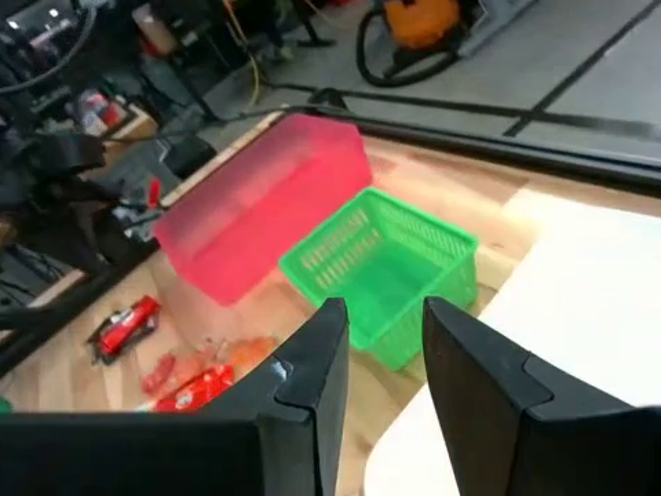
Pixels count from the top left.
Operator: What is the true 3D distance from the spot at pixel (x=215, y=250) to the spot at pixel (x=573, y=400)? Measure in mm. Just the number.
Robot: 443
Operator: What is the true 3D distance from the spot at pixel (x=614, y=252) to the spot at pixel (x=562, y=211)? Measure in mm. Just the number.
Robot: 52
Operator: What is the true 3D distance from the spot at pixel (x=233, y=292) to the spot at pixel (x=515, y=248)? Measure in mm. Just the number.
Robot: 255
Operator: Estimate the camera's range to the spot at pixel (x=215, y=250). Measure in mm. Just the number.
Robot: 475
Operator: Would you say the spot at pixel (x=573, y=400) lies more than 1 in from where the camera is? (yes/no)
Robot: yes
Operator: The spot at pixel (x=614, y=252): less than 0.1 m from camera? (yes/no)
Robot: no
